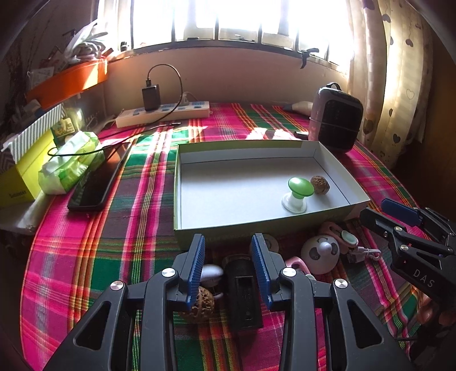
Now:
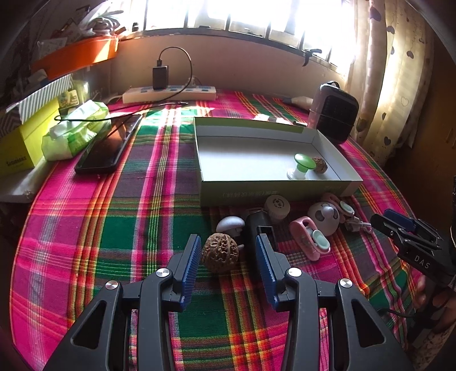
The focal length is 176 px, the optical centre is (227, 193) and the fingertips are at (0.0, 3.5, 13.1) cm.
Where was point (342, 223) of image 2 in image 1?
[344, 254]
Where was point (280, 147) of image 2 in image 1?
[276, 167]
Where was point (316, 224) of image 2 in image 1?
[309, 266]
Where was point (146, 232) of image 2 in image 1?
[129, 276]
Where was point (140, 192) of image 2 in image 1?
[125, 233]
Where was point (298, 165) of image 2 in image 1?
[293, 193]
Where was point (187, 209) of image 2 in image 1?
[168, 253]
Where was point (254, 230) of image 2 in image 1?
[232, 281]
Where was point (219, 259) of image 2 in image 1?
[191, 313]
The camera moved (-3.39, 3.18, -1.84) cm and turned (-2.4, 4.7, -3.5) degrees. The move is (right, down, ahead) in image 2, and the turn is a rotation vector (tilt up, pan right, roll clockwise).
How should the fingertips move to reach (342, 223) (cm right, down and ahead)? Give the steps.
Match in image 1: (344, 254)
Lens distortion: too large to triangulate
Estimated depth ≈ 19.3 cm
Right of the camera ≈ 15.1 cm
Down from the camera ≈ 3.9 cm
Offset = (right, down, depth) − fingertips = (15.1, 3.9, 19.3) − (0.0, 3.5, 13.1) = (15.1, 0.4, 6.2) cm
Between the fingers? no
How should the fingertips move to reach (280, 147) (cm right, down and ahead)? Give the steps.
Match in image 1: (276, 167)
Lens distortion: too large to triangulate
Estimated depth ≈ 28.7 cm
Right of the camera ≈ 9.1 cm
Down from the camera ≈ -8.0 cm
Offset = (right, down, depth) − fingertips = (9.1, -8.0, 28.7) − (0.0, 3.5, 13.1) = (9.1, -11.5, 15.6) cm
Between the fingers? no
